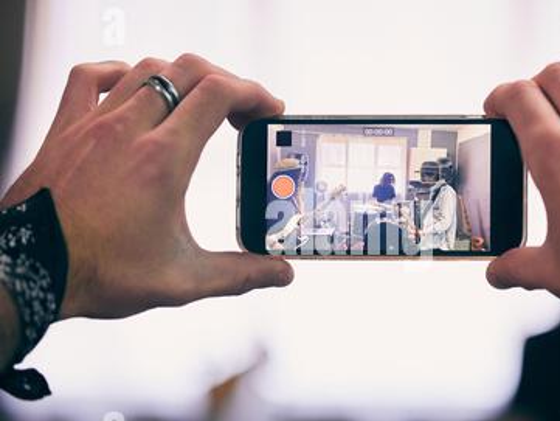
<question>Quick check: width of the smartphone at pixel <380, 187> (cm)?</question>
<answer>6.6 centimeters</answer>
<question>Say the depth of the smartphone at pixel <380, 187>. (Unit: cm)</question>
<answer>54.7 centimeters</answer>
<question>wondering how long the smartphone at pixel <380, 187> is
(Unit: cm)</question>
<answer>13.8 centimeters</answer>
